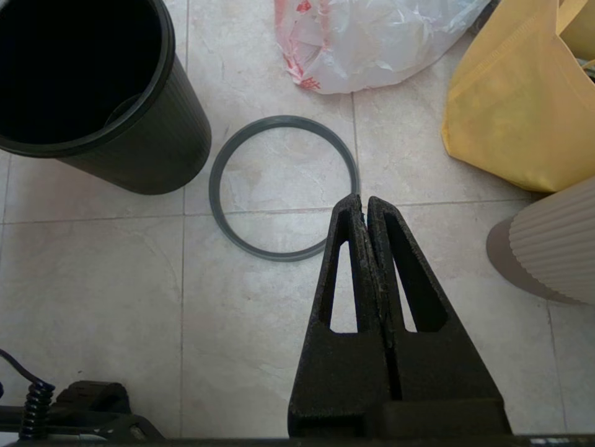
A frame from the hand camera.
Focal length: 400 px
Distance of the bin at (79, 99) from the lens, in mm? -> 645 mm
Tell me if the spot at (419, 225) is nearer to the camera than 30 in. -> yes
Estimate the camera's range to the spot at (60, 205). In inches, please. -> 27.5 in
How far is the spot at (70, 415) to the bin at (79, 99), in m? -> 0.459 m
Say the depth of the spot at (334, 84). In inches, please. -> 24.2 in
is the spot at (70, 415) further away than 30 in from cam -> no
